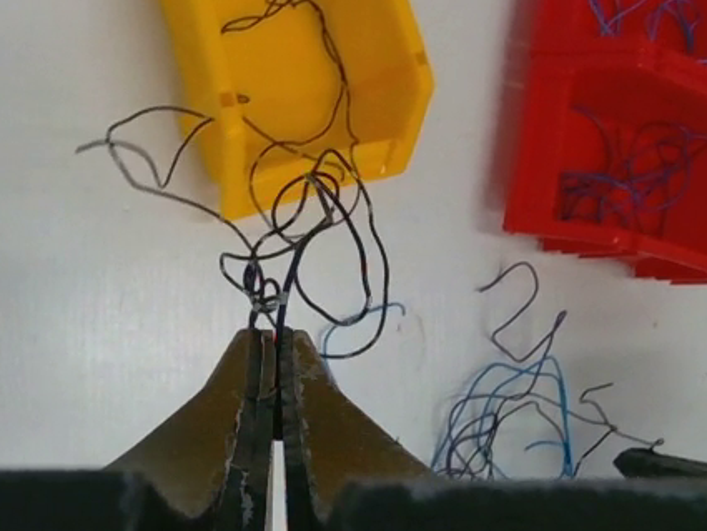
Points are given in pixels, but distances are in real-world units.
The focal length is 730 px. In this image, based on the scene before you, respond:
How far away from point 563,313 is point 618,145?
133 mm

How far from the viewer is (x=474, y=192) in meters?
0.492

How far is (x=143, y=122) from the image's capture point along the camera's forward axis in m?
0.391

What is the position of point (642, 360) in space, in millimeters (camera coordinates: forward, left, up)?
(555, -212, -70)

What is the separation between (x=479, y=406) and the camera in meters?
0.487

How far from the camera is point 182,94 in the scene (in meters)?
0.400

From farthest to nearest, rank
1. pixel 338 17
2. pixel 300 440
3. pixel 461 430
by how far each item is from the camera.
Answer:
pixel 461 430 > pixel 338 17 > pixel 300 440

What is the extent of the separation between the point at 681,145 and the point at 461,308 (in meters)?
0.215

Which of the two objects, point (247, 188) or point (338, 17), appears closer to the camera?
point (247, 188)

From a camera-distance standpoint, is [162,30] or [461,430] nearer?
[162,30]

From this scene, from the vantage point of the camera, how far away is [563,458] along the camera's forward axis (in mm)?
517

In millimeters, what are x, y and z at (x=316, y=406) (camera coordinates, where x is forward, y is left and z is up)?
(99, 5, -19)

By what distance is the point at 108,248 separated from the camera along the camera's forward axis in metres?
0.379

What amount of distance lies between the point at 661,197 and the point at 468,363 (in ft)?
0.683

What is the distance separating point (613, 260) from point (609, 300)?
0.096 feet

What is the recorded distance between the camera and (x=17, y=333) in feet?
1.170

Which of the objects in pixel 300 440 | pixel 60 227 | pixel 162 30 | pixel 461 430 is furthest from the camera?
pixel 461 430

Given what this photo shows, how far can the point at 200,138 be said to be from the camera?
1.306 feet

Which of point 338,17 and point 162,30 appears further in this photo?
point 338,17

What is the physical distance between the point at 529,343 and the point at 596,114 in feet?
0.572

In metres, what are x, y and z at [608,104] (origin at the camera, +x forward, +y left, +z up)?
(0.517, -0.175, 0.112)

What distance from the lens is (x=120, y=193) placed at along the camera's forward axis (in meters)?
0.384

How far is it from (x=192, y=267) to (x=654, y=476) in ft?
0.956
